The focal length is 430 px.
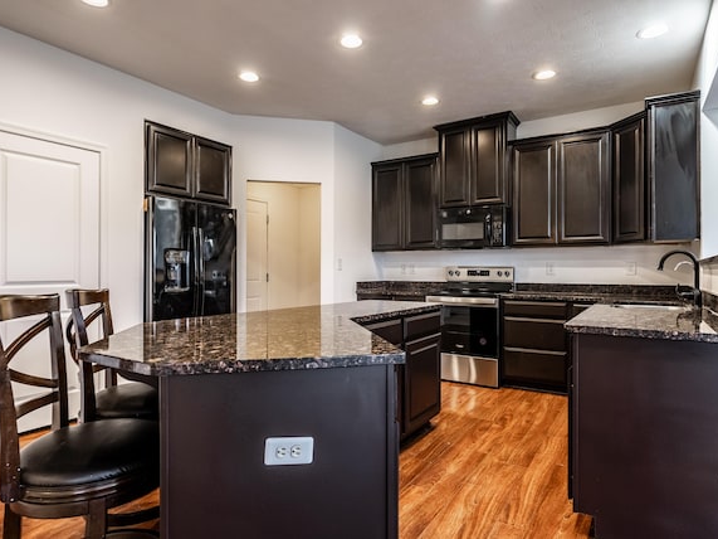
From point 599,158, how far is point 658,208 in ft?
2.99

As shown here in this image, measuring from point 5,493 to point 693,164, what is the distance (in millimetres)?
3919

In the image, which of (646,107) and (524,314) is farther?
(524,314)

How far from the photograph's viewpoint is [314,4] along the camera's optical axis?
8.17 ft

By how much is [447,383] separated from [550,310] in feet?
3.97

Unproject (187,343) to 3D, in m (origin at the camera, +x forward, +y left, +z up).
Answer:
(1.39, 0.55, -0.24)

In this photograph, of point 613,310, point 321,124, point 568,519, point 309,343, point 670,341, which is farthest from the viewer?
point 321,124

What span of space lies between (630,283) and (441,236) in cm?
183

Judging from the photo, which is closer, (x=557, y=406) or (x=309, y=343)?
(x=309, y=343)

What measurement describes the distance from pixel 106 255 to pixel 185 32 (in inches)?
67.2

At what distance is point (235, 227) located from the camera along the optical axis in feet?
13.4

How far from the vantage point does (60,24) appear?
2.72m

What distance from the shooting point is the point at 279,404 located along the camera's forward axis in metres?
1.12

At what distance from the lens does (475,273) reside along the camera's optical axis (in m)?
4.72

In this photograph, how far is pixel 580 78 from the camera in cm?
344

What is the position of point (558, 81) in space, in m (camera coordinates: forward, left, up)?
(3.50, -1.64, 1.54)

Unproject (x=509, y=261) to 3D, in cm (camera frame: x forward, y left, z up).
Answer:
(461, -162, 9)

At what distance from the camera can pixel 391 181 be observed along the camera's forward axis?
5.06 metres

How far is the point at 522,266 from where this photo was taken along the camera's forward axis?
179 inches

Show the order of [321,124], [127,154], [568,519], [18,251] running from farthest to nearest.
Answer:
[321,124], [127,154], [18,251], [568,519]

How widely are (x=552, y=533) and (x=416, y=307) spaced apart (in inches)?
52.9

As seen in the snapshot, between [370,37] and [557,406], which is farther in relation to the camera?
[557,406]

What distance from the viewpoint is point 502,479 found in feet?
7.41
